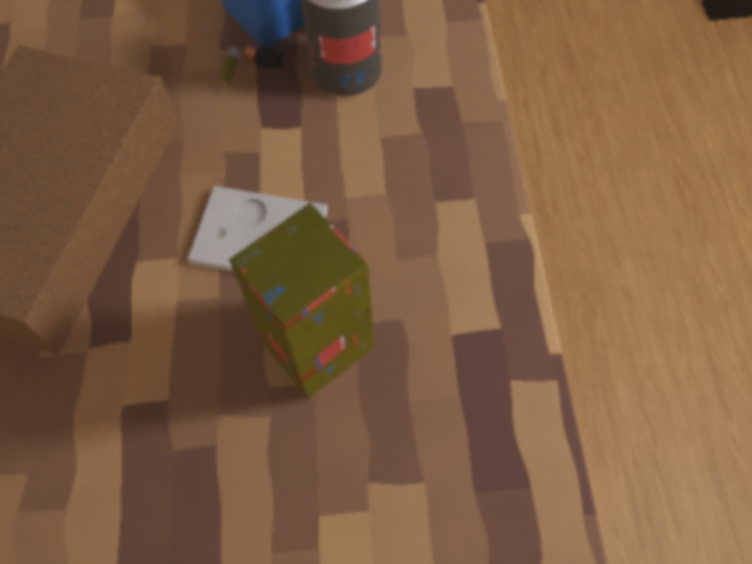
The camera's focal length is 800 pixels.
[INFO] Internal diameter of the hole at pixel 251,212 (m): 0.027 metres
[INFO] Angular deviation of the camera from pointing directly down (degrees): 25 degrees
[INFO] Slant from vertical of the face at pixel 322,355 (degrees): 0 degrees
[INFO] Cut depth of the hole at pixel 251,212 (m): 0.004 metres
